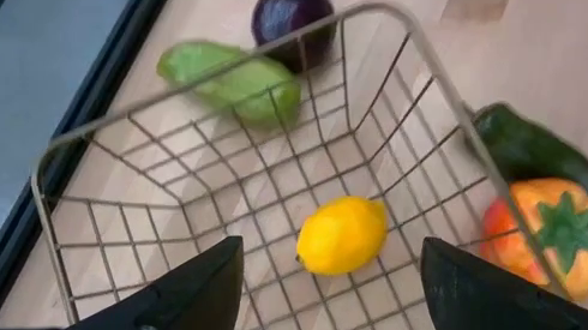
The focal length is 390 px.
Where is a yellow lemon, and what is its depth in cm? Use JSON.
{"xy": [342, 234], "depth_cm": 26.5}
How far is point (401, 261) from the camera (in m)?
0.307
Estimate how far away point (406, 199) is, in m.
0.318
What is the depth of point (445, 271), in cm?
9.2
